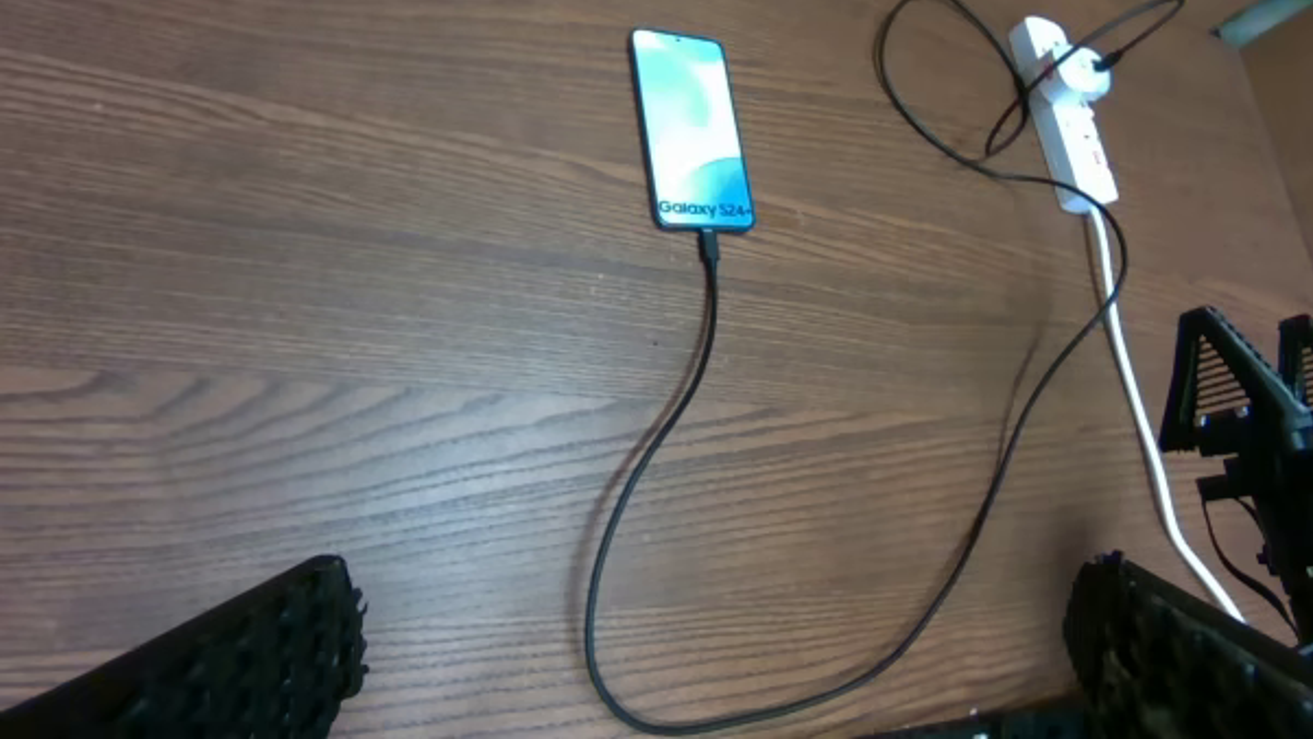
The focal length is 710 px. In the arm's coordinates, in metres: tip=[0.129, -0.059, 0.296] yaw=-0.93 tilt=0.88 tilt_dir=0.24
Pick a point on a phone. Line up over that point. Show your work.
Phone: pixel (702, 193)
Where the gripper would land: (432, 591)
Error right in the image ≈ 0.141 m
Error up in the image ≈ 0.263 m
Image right, in the arm's axes = (cos(yaw), sin(yaw)) = (cos(-0.93), sin(-0.93)) = (0.598, -0.802)
Image up, in the arm's axes = (-sin(yaw), cos(yaw)) = (0.802, 0.598)
Move = error right * image right + error up * image up = 0.141 * (0.598, -0.802) + 0.263 * (0.802, 0.598) = (0.295, 0.044) m
Goal = tip + move = (0.129, -0.059) + (0.295, 0.044) = (0.424, -0.015) m
Distance to move = sqrt(0.295^2 + 0.044^2) = 0.298 m
Lined up already (within 0.02 m)? 0.298 >= 0.02, so no
